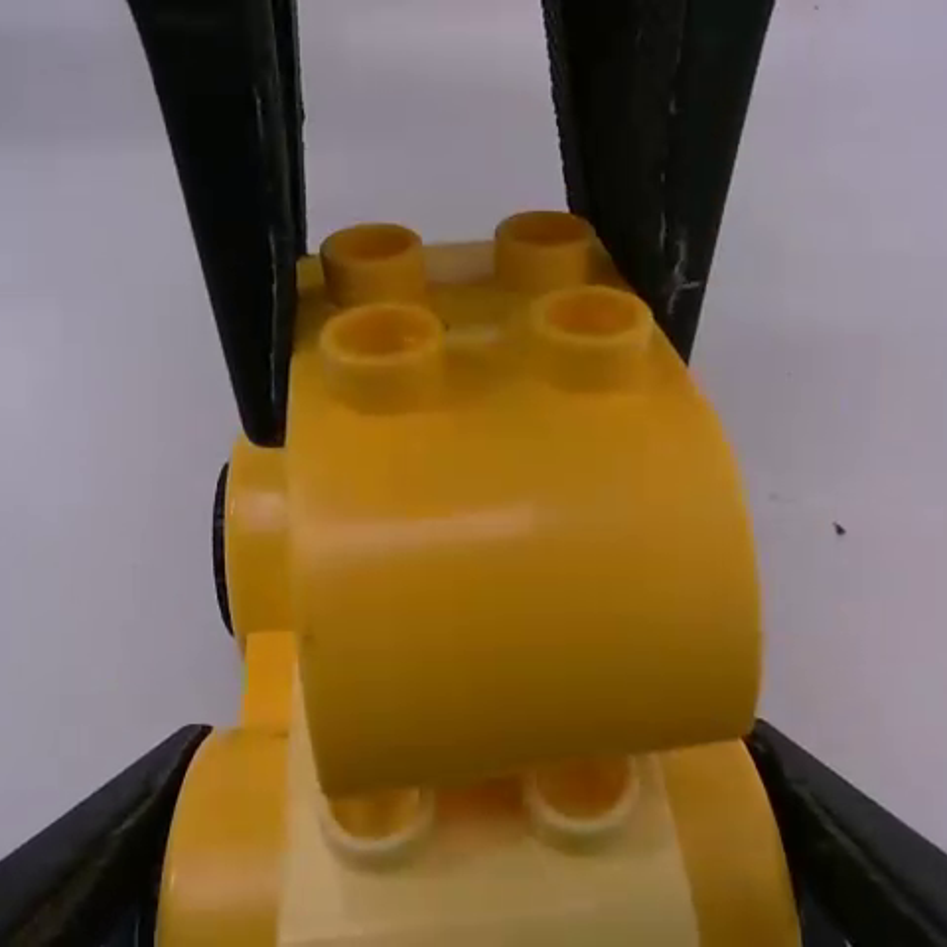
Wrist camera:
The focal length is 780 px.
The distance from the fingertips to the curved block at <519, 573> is 5.0 centimeters.
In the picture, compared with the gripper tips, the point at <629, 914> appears lower.
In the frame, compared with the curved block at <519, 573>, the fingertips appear lower.
